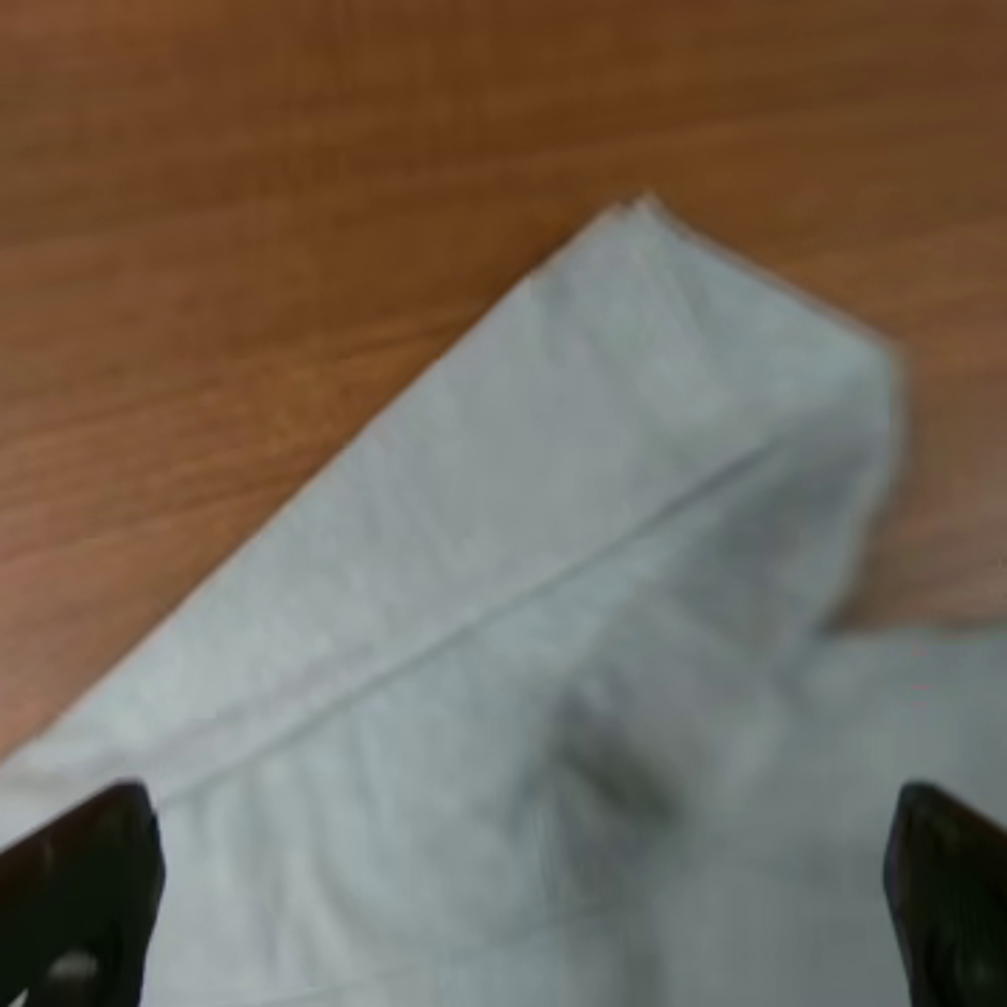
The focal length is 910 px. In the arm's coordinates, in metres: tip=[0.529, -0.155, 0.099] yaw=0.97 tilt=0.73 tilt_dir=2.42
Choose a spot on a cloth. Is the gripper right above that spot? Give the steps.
Cloth: pixel (509, 733)
Where the gripper would land: (467, 789)
Gap right in the image ≈ 0.010 m
Gap up in the image ≈ 0.013 m
Image right, in the arm's axes = (cos(yaw), sin(yaw)) = (cos(0.97), sin(0.97)) = (0.565, 0.825)
Image up, in the arm's axes = (-sin(yaw), cos(yaw)) = (-0.825, 0.565)
Move = gap right · image right + gap up · image up = 0.010 · (0.565, 0.825) + 0.013 · (-0.825, 0.565) = (-0.005, 0.016) m
Target = tip + move = (0.529, -0.155) + (-0.005, 0.016) = (0.524, -0.139) m
Distance to move = √((-0.005)² + 0.016²) = 0.017 m
Lined up (within 0.02 m)? 0.017 < 0.02, so yes
